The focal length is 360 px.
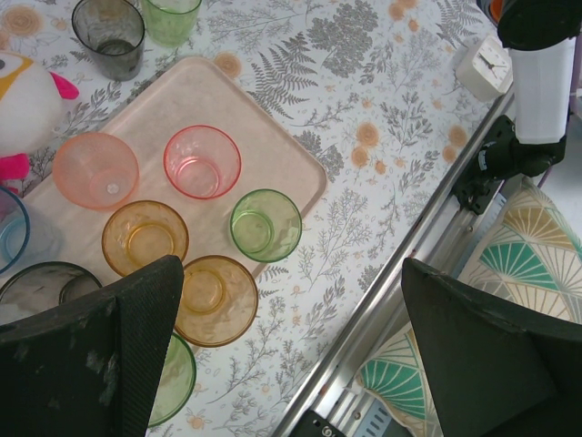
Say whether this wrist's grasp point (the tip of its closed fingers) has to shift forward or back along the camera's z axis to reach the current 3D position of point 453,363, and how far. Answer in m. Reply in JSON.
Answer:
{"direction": "back", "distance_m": 0.049}

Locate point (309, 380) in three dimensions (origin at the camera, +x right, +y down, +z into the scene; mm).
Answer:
(30, 221, 489)

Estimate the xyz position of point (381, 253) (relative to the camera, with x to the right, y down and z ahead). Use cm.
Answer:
(14.4, 5.3, 54.6)

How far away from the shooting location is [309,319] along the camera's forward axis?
1.637 feet

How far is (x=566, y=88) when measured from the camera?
1.317ft

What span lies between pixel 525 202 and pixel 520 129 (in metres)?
0.12

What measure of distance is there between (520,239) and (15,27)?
70.8 centimetres

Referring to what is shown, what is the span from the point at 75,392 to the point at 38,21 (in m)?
0.53

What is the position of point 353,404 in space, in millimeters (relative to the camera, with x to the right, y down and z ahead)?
(94, 264, 504)

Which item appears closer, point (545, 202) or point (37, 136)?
point (37, 136)

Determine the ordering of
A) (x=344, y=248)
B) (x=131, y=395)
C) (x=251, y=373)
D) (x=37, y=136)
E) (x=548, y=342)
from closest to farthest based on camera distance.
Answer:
(x=548, y=342) < (x=131, y=395) < (x=37, y=136) < (x=251, y=373) < (x=344, y=248)

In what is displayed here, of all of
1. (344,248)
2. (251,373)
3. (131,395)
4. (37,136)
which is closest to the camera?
(131,395)

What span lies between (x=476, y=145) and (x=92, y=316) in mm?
682

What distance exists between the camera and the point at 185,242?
0.37 m

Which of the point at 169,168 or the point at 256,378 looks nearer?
the point at 169,168

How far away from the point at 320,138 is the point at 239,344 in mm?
316

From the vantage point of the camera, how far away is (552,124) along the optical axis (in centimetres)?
44.8

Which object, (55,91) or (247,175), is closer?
(55,91)

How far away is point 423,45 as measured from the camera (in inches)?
24.59

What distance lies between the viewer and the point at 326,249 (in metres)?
0.52

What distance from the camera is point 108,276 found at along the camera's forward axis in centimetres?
42.5

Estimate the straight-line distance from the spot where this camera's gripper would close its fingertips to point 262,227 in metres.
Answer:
0.33

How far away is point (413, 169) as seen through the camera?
0.58 meters

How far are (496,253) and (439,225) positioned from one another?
0.11m

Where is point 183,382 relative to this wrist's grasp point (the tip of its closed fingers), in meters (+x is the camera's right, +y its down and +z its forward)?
(-0.094, 0.127, 0.166)

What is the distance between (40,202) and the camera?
16.27 inches

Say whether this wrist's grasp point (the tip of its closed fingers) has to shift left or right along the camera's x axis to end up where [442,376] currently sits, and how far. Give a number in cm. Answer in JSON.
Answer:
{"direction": "right", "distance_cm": 4.6}
